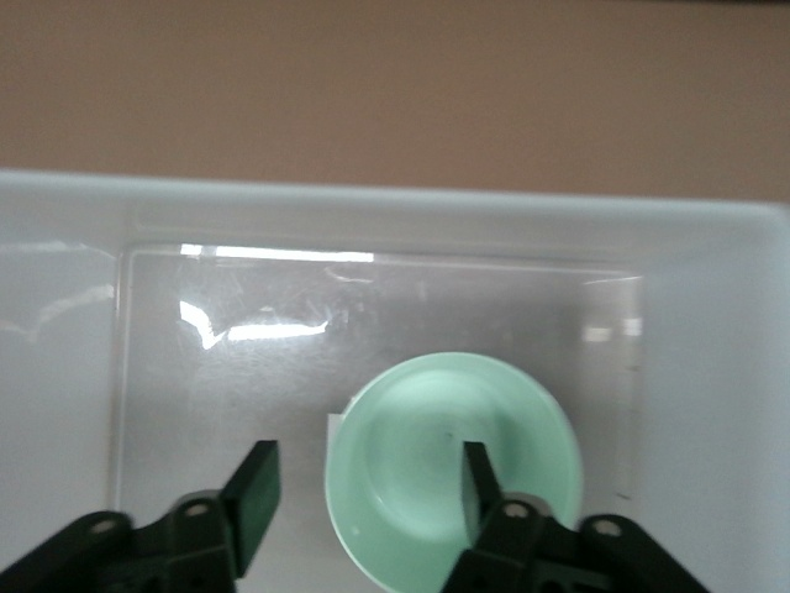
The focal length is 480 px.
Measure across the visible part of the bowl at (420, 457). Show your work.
Actual size ≈ 12.6 cm
Edge pixels: (331, 520), (561, 408)
Size in pixels = √((561 - 331)² + (520 - 408)²) = 256 px
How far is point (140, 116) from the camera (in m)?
0.27
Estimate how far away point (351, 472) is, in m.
0.25
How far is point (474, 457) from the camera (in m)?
0.14
